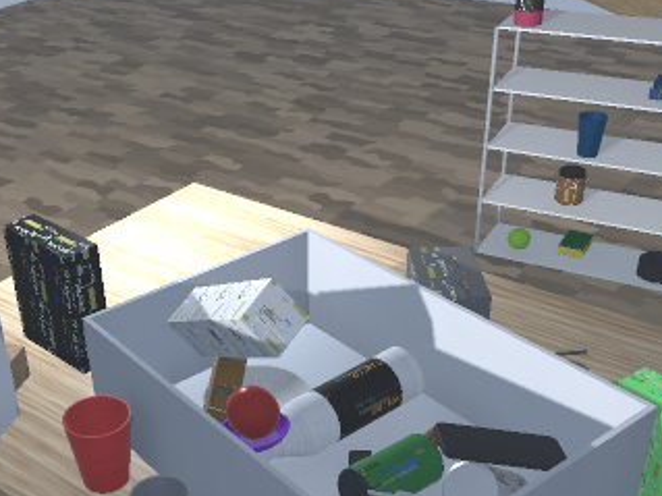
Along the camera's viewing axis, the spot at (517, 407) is 1.27m out.
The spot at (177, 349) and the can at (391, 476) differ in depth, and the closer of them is the can at (391, 476).
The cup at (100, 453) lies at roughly 1.17m from the camera.
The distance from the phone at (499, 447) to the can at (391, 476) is 0.13m.
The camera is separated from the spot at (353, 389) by 1.26m.
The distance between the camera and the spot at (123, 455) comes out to 1.20m.
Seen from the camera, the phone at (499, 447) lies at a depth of 1.12m.
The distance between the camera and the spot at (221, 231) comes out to 1.88m.
